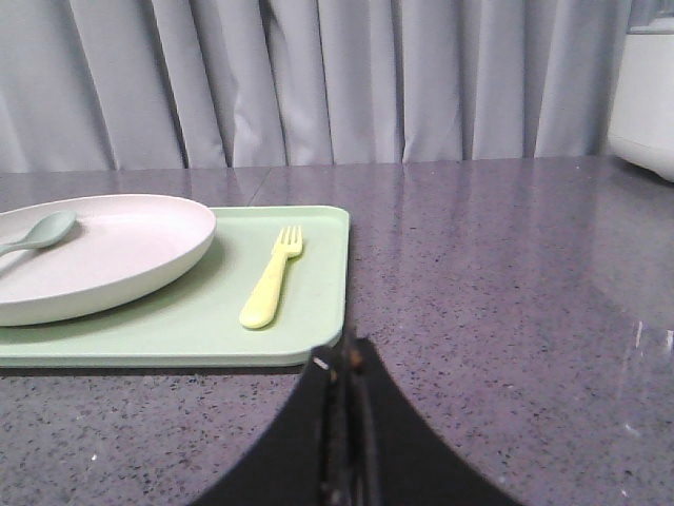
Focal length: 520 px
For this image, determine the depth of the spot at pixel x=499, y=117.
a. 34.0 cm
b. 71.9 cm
b. 71.9 cm

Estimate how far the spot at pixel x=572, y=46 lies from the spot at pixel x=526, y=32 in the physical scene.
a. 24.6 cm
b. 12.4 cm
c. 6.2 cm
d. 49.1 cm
c. 6.2 cm

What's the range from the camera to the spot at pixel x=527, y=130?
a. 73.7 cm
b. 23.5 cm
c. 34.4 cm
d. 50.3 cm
a. 73.7 cm

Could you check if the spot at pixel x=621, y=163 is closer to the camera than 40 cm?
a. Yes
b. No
b. No

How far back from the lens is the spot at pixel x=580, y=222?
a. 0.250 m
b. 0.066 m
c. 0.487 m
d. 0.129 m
c. 0.487 m

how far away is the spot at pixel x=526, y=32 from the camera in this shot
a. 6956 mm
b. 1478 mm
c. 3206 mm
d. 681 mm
d. 681 mm

